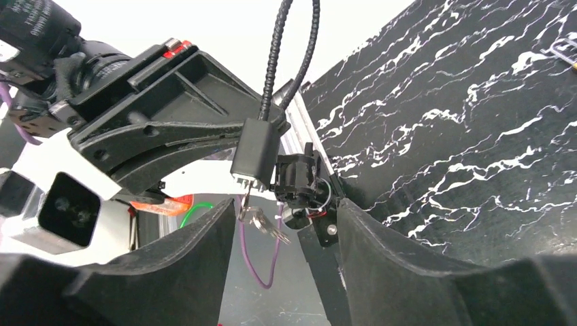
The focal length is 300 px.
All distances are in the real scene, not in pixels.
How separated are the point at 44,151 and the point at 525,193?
526 mm

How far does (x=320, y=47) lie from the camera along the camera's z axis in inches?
26.75

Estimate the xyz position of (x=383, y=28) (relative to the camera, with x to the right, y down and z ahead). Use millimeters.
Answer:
(204, -297, 633)

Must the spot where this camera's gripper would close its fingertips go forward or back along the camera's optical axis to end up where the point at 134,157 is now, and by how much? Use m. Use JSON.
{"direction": "forward", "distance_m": 0.045}

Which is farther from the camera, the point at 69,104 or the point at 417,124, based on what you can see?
the point at 417,124

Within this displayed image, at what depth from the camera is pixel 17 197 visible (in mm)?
167

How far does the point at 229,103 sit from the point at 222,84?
0.02m

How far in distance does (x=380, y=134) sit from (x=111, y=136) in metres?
0.48

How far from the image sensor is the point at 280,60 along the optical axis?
0.70m

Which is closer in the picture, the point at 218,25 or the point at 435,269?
the point at 435,269

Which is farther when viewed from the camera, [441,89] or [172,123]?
[441,89]

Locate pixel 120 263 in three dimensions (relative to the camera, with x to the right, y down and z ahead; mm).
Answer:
(-39, 23, 68)

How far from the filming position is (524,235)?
0.39 meters

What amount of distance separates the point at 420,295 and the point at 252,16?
0.63 metres

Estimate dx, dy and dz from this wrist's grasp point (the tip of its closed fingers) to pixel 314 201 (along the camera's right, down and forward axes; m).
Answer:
(0.048, 0.044, 0.379)

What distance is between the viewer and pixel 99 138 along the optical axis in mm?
169

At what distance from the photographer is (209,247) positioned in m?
0.11

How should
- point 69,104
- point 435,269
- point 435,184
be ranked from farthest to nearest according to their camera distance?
1. point 435,184
2. point 69,104
3. point 435,269

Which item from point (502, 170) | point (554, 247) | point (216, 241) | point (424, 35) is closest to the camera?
point (216, 241)

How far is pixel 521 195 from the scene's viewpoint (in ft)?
1.32

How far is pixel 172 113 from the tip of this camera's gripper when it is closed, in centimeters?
10.0

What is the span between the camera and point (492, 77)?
0.47 meters

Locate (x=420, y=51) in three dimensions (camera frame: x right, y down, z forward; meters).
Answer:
(0.253, -0.221, 0.563)

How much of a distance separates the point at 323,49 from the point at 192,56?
54.8 centimetres

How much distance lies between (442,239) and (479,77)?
0.896 ft

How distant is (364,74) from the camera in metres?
0.63

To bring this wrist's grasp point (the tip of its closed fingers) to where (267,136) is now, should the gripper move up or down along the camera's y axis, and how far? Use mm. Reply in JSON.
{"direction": "up", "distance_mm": 34}
